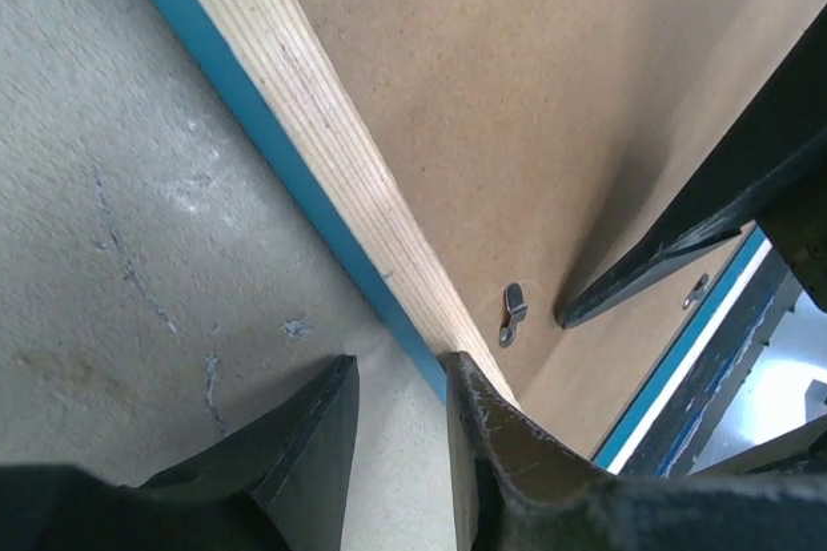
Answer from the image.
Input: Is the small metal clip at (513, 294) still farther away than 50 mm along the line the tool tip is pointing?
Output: No.
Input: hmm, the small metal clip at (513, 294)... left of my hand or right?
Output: right
